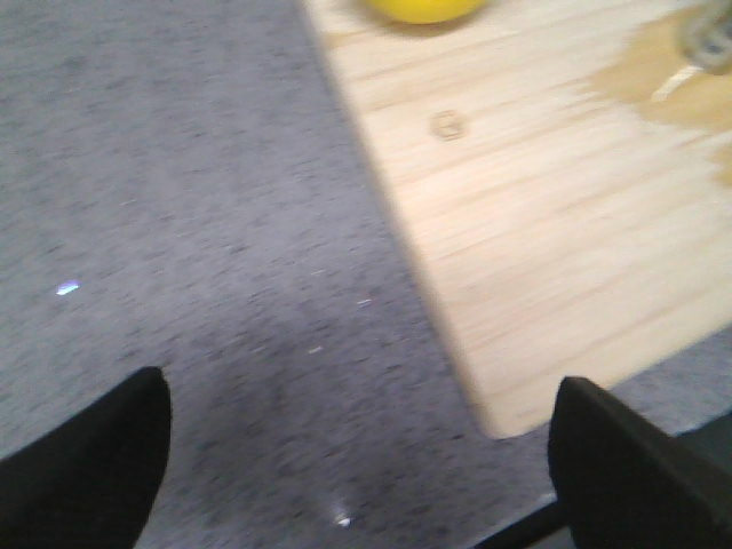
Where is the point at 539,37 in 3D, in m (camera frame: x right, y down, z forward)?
(0.091, -0.114, 0.301)

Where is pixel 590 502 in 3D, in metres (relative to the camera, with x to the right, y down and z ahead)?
(0.039, 0.044, 0.099)

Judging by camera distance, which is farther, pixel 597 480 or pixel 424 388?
pixel 424 388

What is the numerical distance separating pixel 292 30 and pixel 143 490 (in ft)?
0.83

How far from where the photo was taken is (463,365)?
0.23 meters

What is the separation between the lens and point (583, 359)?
0.24 meters

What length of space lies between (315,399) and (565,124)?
0.18m

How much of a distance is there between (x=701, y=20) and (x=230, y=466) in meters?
0.32

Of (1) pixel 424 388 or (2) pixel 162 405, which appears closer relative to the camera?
(2) pixel 162 405

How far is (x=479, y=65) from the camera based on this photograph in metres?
0.29

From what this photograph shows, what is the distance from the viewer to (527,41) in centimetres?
29.8

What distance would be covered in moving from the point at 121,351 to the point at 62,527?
0.533ft

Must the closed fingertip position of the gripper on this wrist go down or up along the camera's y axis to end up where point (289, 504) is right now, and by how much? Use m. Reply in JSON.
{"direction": "down", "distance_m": 0.063}

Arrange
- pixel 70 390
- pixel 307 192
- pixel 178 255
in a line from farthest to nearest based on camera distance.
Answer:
pixel 307 192 → pixel 178 255 → pixel 70 390

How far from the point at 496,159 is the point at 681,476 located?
0.20 metres

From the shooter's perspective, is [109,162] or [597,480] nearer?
[597,480]

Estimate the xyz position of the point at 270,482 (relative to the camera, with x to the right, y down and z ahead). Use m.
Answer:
(-0.037, 0.088, 0.217)

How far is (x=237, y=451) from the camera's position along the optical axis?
21.9cm

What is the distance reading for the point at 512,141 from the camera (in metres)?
0.27

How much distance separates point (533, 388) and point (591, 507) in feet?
0.45

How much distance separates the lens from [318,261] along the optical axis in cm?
25.3

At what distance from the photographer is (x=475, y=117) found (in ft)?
0.90

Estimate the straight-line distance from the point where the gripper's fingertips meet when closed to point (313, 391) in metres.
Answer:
0.12

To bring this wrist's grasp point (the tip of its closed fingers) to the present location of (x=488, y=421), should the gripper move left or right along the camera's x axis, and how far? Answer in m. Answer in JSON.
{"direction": "right", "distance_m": 0.050}

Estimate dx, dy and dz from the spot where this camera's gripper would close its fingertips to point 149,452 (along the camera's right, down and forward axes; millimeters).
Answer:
(-38, 2, -16)

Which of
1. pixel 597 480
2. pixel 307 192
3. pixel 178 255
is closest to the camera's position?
pixel 597 480

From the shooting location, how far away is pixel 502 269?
24.8 cm
